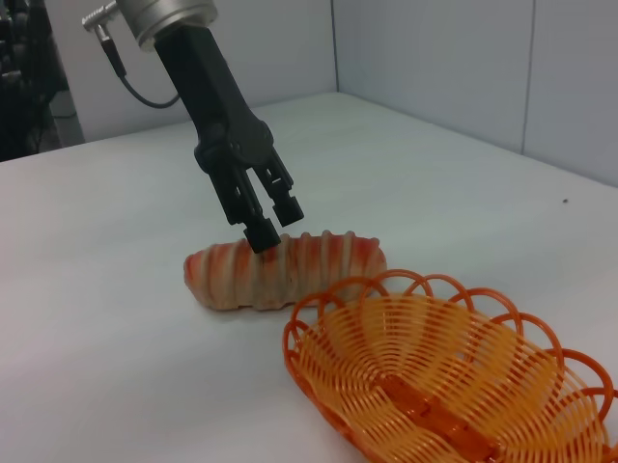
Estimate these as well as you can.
1. Camera-to-bread near x=291, y=271 range, in inches? Reply in plain English.
Close to 15.8 in.
2. In terms of distance from the camera, does pixel x=481, y=73 exceed pixel x=187, y=295?
Yes.
3. Distance of pixel x=489, y=102 from the lens, in inches? Reply in plain English.
Around 26.7 in.
4. Is the camera more than 20 in away from pixel x=362, y=183?
Yes.
5. Please tell me the depth of pixel x=480, y=40 as seen from the camera. Answer in inches. Reply in plain English.
About 26.3 in from the camera.
6. Am I right that pixel x=590, y=181 is closer to the camera than pixel x=76, y=385, or not?
No.
7. How far are pixel x=362, y=183 and the bread near x=291, y=271 from each other, in inches? Reply in plain English.
I'd say 9.4 in.
